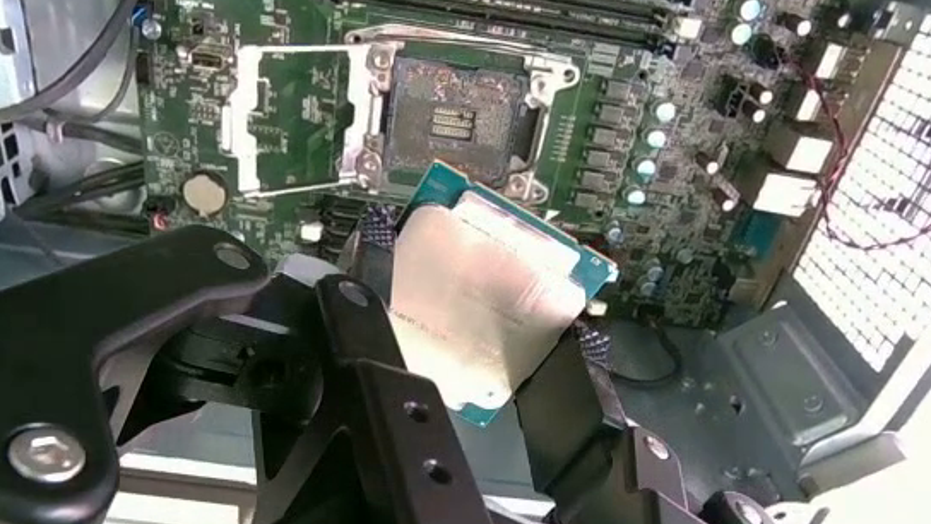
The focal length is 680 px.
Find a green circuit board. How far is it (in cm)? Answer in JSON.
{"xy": [604, 11], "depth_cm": 27.9}
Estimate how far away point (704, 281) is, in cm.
35.5
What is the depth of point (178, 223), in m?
0.34
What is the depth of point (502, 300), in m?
0.14
